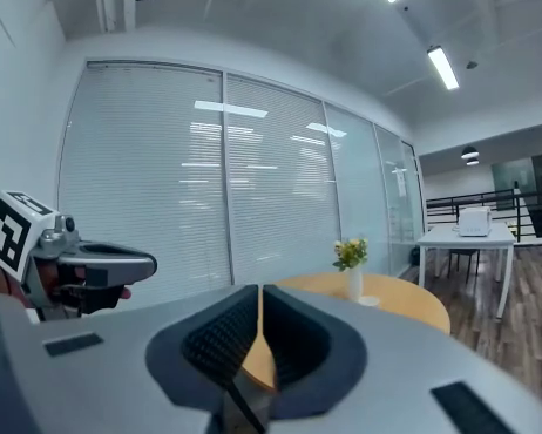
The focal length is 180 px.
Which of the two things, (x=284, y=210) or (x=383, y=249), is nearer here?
(x=284, y=210)

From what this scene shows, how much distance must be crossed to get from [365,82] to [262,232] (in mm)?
2955

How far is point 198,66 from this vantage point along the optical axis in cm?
100.9

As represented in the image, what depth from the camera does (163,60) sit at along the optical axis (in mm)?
875

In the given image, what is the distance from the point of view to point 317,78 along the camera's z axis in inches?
66.04

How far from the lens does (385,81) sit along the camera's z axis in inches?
99.26

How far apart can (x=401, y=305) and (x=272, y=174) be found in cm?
115.6

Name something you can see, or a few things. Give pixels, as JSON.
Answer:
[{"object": "table", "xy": [412, 303]}]

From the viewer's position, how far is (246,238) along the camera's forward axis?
1235 millimetres

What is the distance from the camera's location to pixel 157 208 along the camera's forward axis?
946mm

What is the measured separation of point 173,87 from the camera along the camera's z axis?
0.956 m

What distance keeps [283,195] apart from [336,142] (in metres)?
0.939

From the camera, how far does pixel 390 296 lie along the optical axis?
801 mm

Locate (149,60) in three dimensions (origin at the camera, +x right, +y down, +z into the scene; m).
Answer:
(-0.876, -1.132, 0.825)

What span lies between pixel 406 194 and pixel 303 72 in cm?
262.0

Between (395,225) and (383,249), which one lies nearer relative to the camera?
(383,249)

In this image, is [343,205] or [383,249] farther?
[383,249]

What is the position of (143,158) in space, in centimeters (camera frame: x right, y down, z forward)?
(-78.2, -34.5, 89.4)
